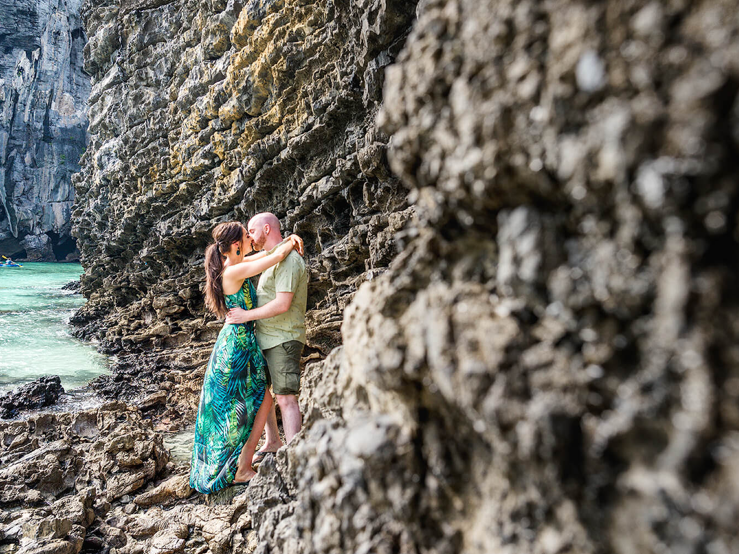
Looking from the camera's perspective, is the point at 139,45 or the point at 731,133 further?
the point at 139,45

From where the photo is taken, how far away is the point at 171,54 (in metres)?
9.74

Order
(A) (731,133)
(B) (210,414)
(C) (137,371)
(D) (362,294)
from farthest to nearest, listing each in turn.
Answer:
(C) (137,371)
(B) (210,414)
(D) (362,294)
(A) (731,133)

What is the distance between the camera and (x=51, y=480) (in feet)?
13.2

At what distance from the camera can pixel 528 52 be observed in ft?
3.63

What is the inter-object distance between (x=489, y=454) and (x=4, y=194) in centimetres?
5661

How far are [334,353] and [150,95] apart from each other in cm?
1033

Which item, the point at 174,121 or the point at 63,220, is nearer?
the point at 174,121

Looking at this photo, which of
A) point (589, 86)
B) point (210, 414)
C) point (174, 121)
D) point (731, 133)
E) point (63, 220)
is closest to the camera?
point (731, 133)

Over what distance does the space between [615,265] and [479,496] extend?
770mm

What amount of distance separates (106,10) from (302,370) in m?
11.8

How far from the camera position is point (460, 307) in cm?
135

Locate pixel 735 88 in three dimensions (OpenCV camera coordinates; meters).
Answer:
(0.66, -0.34, 0.76)

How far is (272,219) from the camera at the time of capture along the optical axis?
4.09 m

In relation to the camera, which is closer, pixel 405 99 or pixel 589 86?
pixel 589 86

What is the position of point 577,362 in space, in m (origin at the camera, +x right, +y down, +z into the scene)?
(0.49, 0.20, 1.07)

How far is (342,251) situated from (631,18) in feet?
16.4

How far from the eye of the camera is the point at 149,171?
10.5 metres

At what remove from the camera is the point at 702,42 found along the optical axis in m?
0.80

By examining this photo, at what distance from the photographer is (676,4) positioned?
846 mm

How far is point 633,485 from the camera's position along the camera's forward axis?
97 centimetres

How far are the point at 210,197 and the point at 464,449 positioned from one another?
8.29 metres

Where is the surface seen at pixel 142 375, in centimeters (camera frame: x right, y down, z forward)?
(-383, 163, 799)
